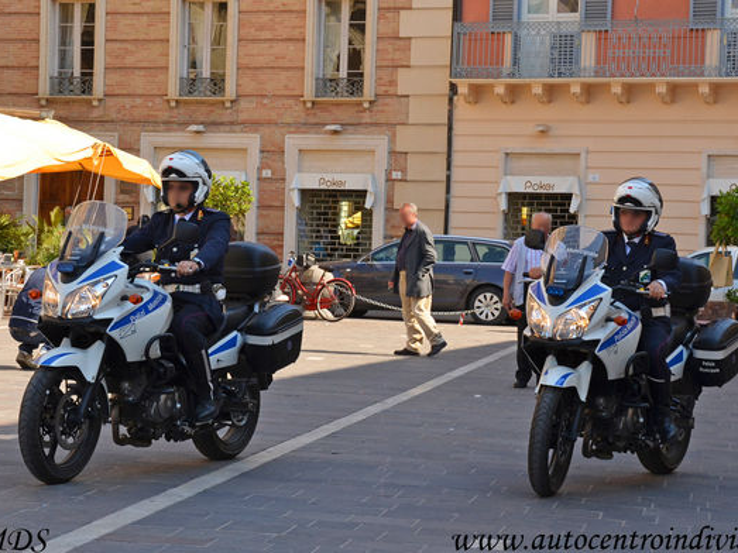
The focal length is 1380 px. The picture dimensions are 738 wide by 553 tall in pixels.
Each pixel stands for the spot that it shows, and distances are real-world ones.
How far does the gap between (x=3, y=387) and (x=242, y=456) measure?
159 inches

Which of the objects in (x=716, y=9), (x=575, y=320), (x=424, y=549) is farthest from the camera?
(x=716, y=9)

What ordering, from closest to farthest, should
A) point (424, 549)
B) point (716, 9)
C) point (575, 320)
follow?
point (424, 549), point (575, 320), point (716, 9)

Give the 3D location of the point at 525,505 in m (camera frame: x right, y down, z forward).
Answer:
(0.78, 1.14, 6.85)

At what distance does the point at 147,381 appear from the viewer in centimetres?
725

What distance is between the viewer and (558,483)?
7112mm

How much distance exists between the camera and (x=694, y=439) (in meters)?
9.75

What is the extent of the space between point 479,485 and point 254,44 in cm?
2344

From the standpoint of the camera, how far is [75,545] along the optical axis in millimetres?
5631

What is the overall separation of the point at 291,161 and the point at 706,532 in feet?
78.0

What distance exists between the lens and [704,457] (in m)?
8.85

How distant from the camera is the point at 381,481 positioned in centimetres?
748

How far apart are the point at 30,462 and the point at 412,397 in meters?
5.63

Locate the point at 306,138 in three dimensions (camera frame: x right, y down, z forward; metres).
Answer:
(-1.33, -2.94, 29.49)

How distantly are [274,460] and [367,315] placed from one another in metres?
17.4

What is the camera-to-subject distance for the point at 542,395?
6921 millimetres

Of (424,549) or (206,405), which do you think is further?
(206,405)

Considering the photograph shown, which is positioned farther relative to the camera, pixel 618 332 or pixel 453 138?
pixel 453 138

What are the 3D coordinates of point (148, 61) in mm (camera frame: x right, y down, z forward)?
(-4858, -4749, 30461)

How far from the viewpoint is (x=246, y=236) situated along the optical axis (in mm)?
30051

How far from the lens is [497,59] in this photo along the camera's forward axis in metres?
28.3

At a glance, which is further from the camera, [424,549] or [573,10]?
[573,10]

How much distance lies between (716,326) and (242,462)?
2903mm
